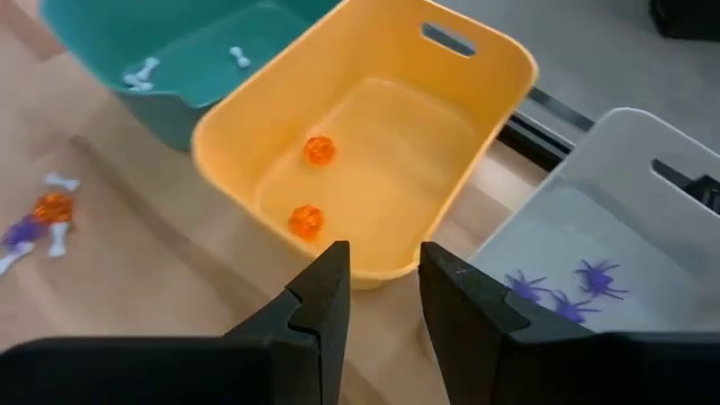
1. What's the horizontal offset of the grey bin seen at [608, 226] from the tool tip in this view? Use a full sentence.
The left-right offset of the grey bin seen at [608, 226] with respect to the end effector is 17.6 cm to the right.
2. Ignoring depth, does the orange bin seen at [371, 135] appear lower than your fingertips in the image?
No.
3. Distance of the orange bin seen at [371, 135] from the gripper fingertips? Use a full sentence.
The orange bin seen at [371, 135] sits 20.2 cm from the gripper's fingertips.
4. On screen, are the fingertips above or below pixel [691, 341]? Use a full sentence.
The fingertips appear above pixel [691, 341] in the camera image.
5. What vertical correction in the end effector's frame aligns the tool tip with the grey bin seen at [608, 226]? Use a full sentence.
The up/down offset of the grey bin seen at [608, 226] from the tool axis, in gripper coordinates, is 5.7 cm down.
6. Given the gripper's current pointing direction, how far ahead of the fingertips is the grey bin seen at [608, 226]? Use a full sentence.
Depth-wise, along the approach, the grey bin seen at [608, 226] lies in front of the fingers by 15.0 cm.
